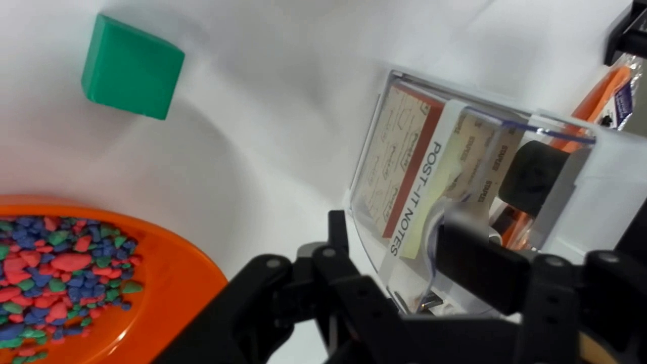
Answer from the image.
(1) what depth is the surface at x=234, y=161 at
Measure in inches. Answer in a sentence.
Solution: From where the picture was taken, the surface at x=234, y=161 is about 8.6 inches away.
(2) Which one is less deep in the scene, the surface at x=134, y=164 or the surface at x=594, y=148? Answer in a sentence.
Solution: The surface at x=134, y=164 and the surface at x=594, y=148 differ in depth, and the closer of them is the surface at x=594, y=148.
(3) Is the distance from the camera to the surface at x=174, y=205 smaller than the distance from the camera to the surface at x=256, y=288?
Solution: No
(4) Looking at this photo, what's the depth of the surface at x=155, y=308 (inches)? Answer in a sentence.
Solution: The range from the camera to the surface at x=155, y=308 is 8.5 inches.
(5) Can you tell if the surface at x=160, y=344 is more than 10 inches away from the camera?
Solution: No
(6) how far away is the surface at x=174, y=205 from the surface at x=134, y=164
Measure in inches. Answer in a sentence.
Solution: The surface at x=134, y=164 and the surface at x=174, y=205 are 1.3 inches apart.
